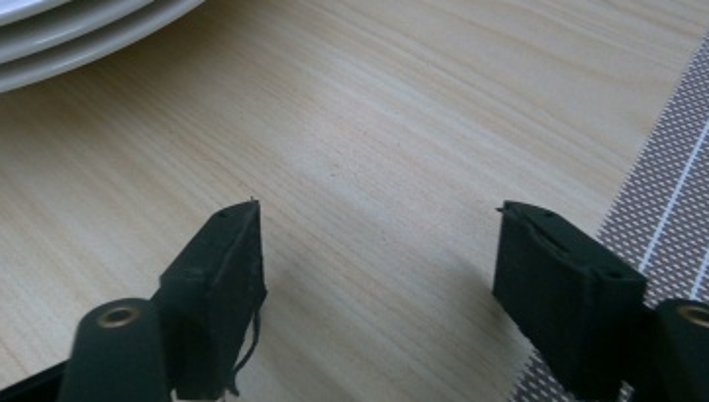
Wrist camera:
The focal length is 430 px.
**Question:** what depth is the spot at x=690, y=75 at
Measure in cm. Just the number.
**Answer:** 14.5

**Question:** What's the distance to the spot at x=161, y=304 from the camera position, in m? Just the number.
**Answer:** 0.064

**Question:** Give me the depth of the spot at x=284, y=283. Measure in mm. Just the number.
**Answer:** 111

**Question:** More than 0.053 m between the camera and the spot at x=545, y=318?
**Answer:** yep

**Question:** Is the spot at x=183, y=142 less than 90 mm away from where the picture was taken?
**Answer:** nope

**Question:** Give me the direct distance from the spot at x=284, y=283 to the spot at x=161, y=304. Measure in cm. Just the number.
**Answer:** 4.9

